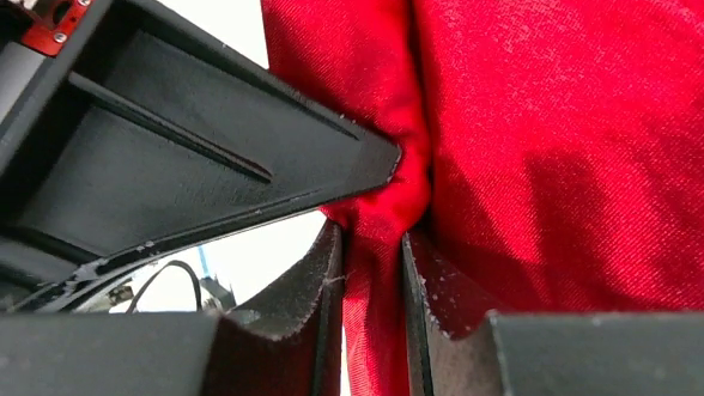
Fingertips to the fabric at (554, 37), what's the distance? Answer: 81 mm
